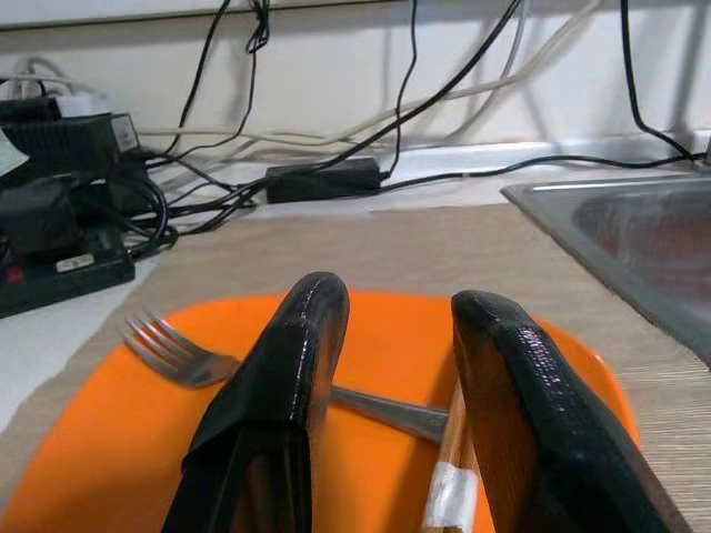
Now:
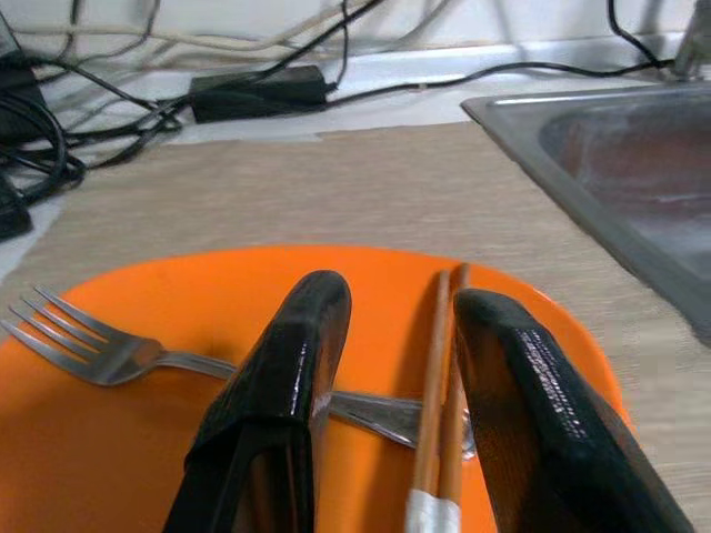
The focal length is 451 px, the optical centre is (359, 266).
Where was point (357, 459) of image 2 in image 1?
[393, 451]
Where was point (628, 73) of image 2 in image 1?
[661, 165]
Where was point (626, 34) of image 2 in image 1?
[654, 132]
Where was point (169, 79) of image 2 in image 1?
[249, 168]
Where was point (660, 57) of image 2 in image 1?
[692, 151]
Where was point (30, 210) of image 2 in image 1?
[134, 263]
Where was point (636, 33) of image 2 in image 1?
[665, 131]
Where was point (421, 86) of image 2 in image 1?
[464, 175]
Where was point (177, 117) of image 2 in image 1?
[252, 197]
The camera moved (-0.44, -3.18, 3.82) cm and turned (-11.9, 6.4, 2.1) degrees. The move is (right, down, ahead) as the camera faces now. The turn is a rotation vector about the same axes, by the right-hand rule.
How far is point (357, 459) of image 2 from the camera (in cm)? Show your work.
In image 1: (393, 451)
Lens distortion: small
Without the rotation = (393, 451) rotated by (11.9, -6.4, -2.1) degrees = (347, 348)
Disparity in y = 348 - 459 = -111 px
Pixels from centre = 348 - 266 = 82 px
Depth = (focal length × move down - pixels from centre × move ahead) / disparity = (451 × (-3.18) - 82 × 3.82) / (-111) = (-1434.18 - 313.24) / (-111) = -1747.42 / (-111) = 15.7 cm
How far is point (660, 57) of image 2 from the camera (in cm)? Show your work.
In image 1: (692, 151)
Lens distortion: small
Without the rotation = (692, 151) rotated by (11.9, -6.4, -2.1) degrees = (636, 45)
Disparity in x = 636 - 660 = -24 px
Pixels from centre = 636 - 359 = 277 px
Depth = (focal length × move right - pixels from centre × move ahead) / disparity = (451 × (-0.44) - 277 × 3.82) / (-24) = (-198.44 - 1058.14) / (-24) = -1256.58 / (-24) = 52.4 cm
